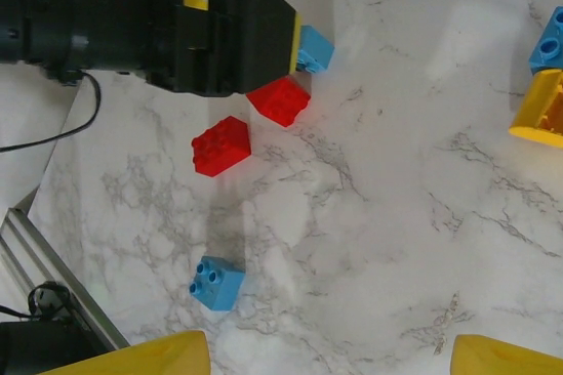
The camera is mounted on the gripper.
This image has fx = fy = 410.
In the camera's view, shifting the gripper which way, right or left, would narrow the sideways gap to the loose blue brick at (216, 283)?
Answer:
left
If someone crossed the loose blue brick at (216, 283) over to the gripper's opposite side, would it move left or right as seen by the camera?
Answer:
right
